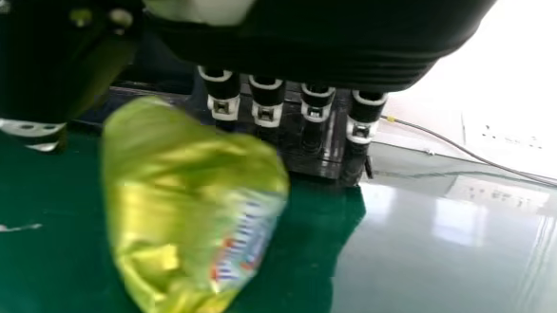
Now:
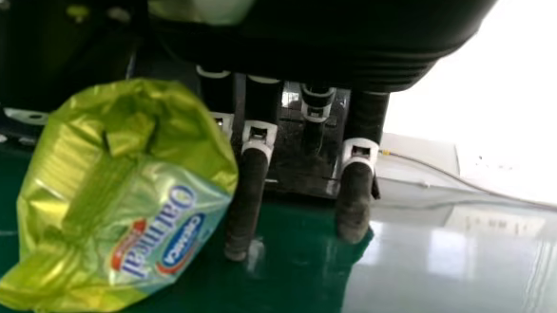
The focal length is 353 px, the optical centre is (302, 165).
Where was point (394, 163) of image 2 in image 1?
[400, 130]
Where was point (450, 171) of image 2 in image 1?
[455, 140]
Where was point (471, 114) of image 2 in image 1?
[481, 84]
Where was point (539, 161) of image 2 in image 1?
[546, 136]
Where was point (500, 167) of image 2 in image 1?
[506, 139]
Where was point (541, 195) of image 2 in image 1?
[545, 171]
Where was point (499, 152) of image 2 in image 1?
[506, 124]
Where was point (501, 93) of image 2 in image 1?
[512, 64]
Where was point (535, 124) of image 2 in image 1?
[545, 99]
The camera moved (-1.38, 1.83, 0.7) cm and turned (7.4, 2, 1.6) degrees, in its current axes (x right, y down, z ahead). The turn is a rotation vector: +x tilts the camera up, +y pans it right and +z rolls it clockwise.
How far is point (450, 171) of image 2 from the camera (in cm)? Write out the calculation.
Same point in image 1: (455, 140)
Lens distortion: too large to triangulate
Estimated depth: about 67.0 cm
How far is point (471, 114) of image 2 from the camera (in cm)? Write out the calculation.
Same point in image 1: (481, 84)
Lens distortion: too large to triangulate
Estimated depth: about 68.9 cm
